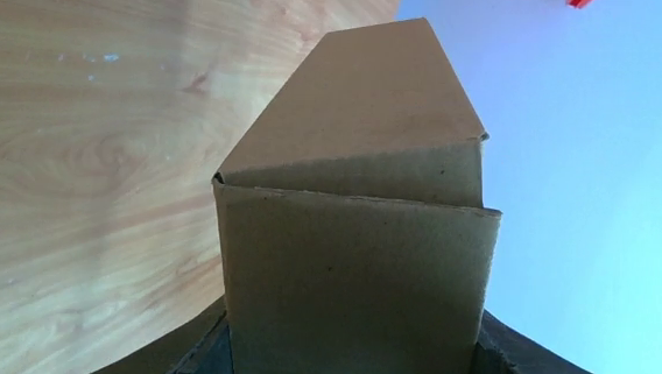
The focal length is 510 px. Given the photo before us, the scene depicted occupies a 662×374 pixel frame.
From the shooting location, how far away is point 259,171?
8.6 cm

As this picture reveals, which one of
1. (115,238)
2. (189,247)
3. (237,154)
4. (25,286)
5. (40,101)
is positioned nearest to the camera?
(237,154)

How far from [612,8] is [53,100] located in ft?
2.502

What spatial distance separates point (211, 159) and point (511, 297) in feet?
2.147

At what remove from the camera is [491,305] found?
839mm

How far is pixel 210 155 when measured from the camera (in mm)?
338

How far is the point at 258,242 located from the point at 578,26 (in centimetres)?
78.4

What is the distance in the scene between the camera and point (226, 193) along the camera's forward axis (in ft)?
0.284

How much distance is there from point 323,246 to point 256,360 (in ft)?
0.103

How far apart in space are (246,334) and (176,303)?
0.285 metres

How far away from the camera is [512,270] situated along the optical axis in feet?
2.687

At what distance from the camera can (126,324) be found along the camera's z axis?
0.996ft

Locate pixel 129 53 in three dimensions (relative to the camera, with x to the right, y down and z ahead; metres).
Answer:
(-0.089, -0.059, 0.230)

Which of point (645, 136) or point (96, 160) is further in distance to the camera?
point (645, 136)

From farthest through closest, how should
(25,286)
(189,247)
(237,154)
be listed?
(189,247)
(25,286)
(237,154)

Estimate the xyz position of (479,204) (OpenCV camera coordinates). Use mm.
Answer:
(25, 3, 85)

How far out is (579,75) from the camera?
2.440 feet

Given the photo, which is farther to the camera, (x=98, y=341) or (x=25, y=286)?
(x=98, y=341)

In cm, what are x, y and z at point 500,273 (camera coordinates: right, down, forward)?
(28.4, 14.5, 82.5)

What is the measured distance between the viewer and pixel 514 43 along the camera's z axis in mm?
758

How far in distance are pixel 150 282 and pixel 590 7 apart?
0.712 meters

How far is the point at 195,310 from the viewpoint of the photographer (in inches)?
15.69

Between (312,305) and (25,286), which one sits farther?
(25,286)
